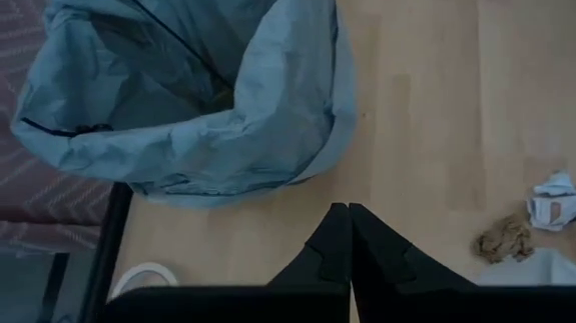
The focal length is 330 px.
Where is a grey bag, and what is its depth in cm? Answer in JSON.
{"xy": [187, 102], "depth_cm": 37.5}
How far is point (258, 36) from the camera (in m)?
0.208
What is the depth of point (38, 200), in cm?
87.9
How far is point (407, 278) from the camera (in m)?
0.060
